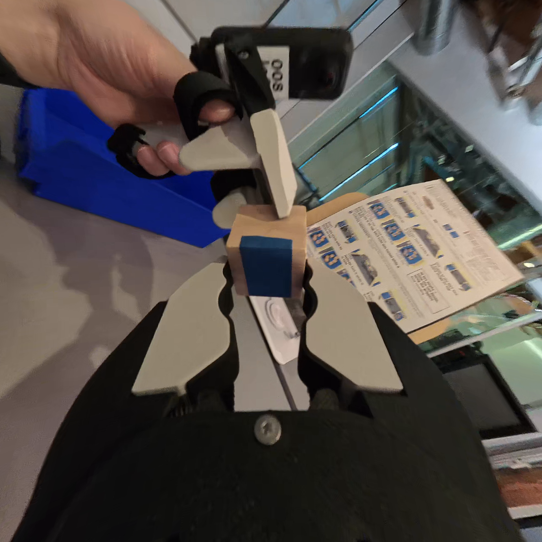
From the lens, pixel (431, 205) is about 52.0 cm away.
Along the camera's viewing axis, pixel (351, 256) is 47.5 cm out.
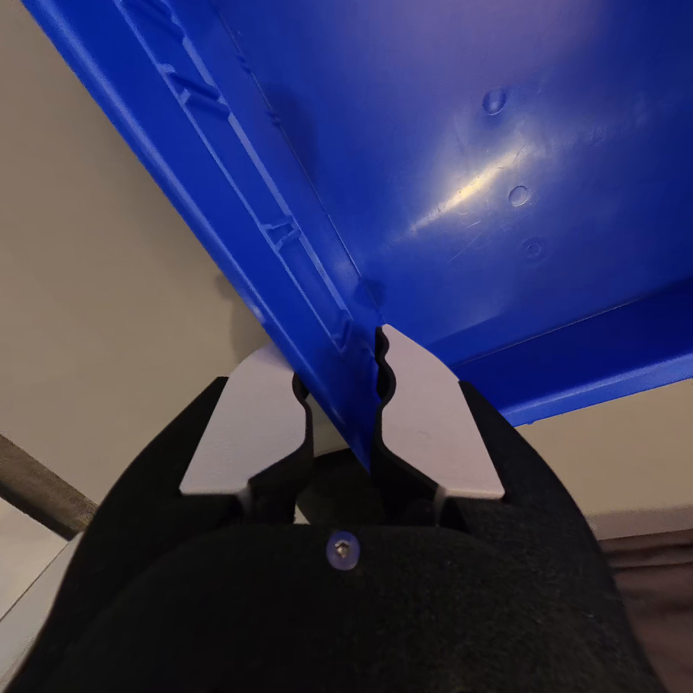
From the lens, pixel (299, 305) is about 10.5 cm away.
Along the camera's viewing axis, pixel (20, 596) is 164.6 cm out.
